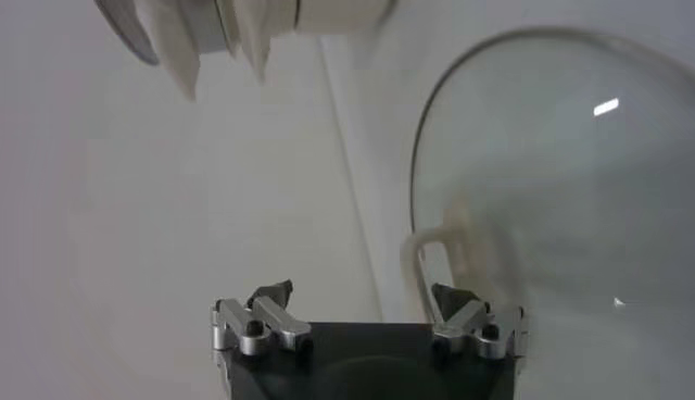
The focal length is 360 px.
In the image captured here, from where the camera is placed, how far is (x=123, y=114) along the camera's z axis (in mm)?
574

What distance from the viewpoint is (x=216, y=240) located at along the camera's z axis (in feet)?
1.86

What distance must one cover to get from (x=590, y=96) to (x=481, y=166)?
8.7 centimetres

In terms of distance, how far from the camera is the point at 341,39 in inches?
18.38

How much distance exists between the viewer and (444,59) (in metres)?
0.25

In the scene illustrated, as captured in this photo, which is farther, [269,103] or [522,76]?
[269,103]

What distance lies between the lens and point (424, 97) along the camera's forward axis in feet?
0.96

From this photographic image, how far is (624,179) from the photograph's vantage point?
146 millimetres

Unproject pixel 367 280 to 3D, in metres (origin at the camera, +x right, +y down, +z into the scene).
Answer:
(0.029, 0.124, 0.560)

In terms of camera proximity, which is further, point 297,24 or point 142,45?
point 297,24

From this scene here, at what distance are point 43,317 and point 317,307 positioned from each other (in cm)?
39.2

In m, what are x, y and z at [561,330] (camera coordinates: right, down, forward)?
(0.117, 0.071, 0.195)

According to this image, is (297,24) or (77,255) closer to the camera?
(297,24)

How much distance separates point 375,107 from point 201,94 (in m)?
0.35

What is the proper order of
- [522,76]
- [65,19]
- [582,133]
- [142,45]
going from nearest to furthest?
[582,133]
[522,76]
[142,45]
[65,19]

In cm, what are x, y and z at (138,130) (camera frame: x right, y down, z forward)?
(-34.1, -11.4, 57.4)

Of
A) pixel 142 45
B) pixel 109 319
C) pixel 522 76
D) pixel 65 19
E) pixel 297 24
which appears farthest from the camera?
pixel 65 19

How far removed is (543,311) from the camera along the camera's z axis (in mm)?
206

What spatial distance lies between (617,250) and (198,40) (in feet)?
0.96

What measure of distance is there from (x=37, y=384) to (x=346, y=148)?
545 millimetres

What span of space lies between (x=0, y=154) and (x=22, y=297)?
213 mm

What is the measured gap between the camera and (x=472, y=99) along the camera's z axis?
23.1cm

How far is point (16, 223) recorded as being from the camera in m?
0.52
